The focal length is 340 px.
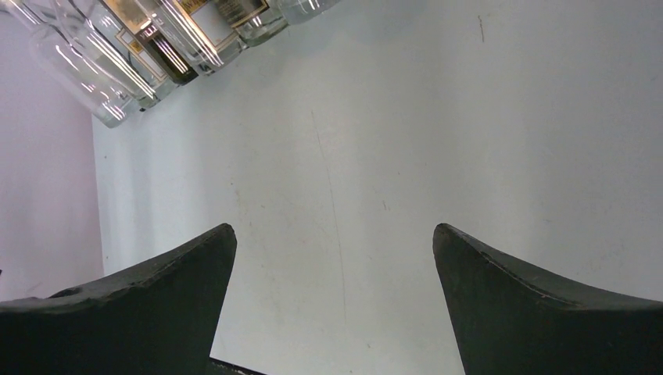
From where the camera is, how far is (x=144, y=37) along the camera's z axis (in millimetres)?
454

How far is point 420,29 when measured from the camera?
338mm

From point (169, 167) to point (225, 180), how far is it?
16.0cm

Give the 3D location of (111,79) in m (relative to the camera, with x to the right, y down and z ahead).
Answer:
(-0.350, -0.171, 0.523)

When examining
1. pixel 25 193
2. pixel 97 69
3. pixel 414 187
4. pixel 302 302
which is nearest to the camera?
pixel 414 187

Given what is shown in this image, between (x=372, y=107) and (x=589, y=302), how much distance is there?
0.33 metres

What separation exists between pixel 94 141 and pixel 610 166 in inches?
37.47

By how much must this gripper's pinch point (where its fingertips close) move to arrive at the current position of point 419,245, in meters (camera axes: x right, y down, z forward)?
(0.089, 0.042, 0.198)

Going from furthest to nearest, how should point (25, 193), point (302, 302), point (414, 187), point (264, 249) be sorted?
point (25, 193), point (264, 249), point (302, 302), point (414, 187)

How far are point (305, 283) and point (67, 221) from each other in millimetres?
671

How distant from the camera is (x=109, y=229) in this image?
758mm

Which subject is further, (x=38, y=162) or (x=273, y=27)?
(x=38, y=162)

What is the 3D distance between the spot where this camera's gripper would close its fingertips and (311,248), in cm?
28.6

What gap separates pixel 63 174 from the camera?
773mm

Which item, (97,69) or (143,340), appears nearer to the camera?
(143,340)

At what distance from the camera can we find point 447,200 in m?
0.33

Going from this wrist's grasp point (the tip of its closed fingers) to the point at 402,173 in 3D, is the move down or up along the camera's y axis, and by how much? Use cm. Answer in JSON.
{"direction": "up", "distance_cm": 3.3}

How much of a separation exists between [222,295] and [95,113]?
0.59 meters

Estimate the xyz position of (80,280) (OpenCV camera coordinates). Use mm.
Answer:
(-596, 217, 782)

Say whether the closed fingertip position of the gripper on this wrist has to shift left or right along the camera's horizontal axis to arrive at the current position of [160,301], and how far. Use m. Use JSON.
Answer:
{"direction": "left", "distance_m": 0.044}

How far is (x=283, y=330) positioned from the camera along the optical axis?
462 millimetres

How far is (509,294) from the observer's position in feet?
0.27

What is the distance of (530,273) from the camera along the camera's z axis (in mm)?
87

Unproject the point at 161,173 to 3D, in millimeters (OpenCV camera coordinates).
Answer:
(-323, -26, 624)

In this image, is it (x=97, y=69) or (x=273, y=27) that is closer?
(x=273, y=27)

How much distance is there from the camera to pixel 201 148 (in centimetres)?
55.1

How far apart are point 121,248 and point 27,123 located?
0.34m
